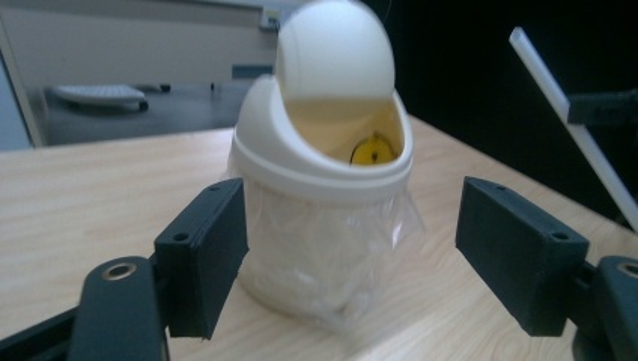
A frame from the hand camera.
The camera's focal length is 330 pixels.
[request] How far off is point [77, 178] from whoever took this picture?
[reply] 36.7 centimeters.
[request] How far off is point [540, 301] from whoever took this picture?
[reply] 7.0 centimeters.
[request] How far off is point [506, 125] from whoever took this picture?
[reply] 123.1 centimeters.
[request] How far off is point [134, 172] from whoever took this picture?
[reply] 39.5 centimeters.
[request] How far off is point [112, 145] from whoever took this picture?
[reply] 43.7 centimeters.
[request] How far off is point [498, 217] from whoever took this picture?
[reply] 8.2 centimeters.
